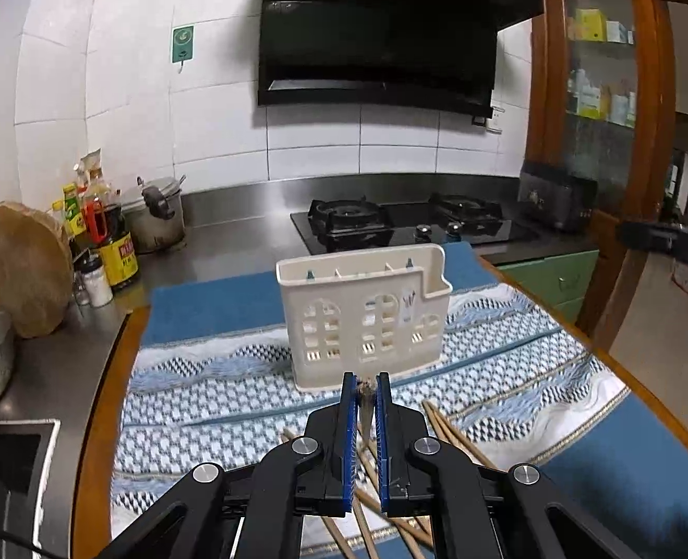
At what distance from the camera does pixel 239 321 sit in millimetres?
496

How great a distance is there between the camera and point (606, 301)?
1.010 metres

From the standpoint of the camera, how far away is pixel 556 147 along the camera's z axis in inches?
45.49

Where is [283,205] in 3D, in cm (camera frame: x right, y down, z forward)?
(-21.2, -25.8, 108.9)

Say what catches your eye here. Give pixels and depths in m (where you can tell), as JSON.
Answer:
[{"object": "pot", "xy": [157, 217]}, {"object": "white slotted utensil holder", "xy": [366, 314], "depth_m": 0.334}, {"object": "cloth", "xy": [520, 359], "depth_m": 0.393}, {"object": "wooden chopstick", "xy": [365, 407]}, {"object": "gas hob", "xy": [406, 221], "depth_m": 1.007}, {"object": "round chopping block", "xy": [17, 269]}]

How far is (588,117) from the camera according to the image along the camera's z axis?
3.146 feet

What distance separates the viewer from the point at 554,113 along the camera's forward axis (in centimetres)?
109.7

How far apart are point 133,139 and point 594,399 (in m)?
1.322

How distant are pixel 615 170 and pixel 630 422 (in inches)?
46.01

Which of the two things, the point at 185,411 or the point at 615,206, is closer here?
the point at 185,411

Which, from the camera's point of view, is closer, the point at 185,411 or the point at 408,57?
the point at 185,411

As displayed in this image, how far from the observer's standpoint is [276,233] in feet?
3.018

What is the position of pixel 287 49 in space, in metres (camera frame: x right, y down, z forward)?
(-0.186, -0.708, 0.797)

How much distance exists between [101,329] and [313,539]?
1.832 ft

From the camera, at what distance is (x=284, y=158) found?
1.039m

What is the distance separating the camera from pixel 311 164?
3.534ft

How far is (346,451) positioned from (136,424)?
35.7 centimetres
